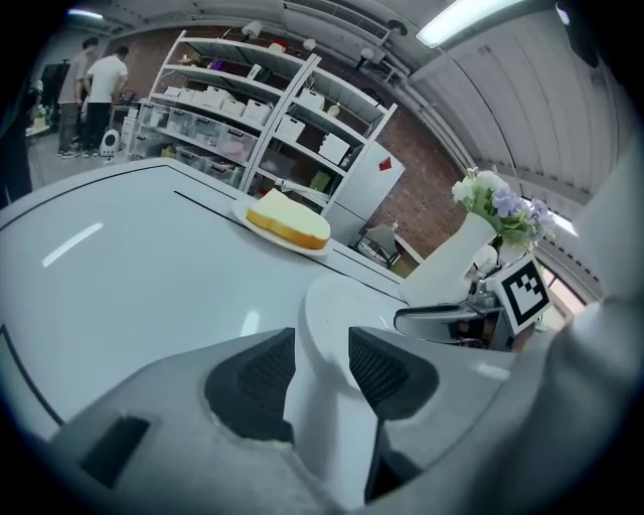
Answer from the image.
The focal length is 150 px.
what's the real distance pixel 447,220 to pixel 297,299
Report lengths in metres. 3.67 m
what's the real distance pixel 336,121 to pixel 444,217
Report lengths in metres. 2.76 m
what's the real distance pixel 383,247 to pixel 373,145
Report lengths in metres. 1.31 m
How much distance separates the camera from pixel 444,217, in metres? 2.57 m
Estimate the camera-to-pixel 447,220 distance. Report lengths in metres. 2.60 m
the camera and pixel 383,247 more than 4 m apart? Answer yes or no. No
